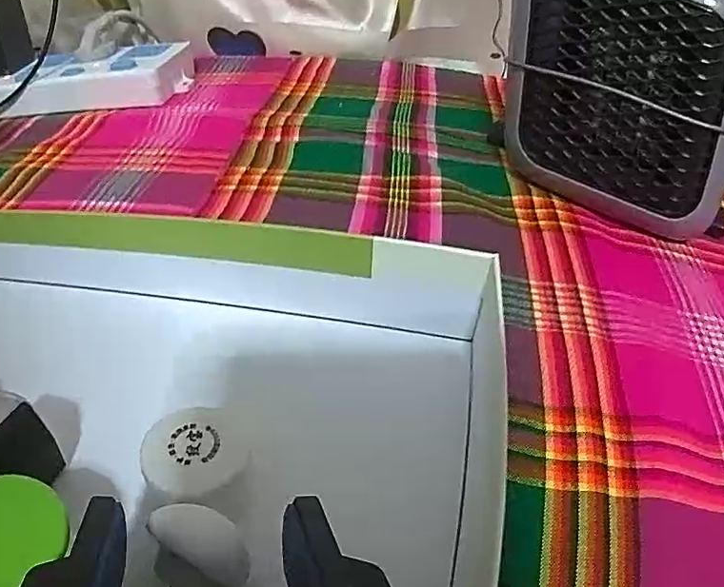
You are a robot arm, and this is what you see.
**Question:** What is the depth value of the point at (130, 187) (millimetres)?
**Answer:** About 273 mm

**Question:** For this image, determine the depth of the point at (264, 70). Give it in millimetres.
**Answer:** About 418 mm

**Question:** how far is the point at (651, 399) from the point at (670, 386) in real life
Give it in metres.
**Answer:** About 0.013 m

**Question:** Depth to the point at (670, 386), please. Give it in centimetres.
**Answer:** About 18.9 cm

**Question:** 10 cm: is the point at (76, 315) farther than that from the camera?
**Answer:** Yes

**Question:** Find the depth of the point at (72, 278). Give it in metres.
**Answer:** About 0.200 m

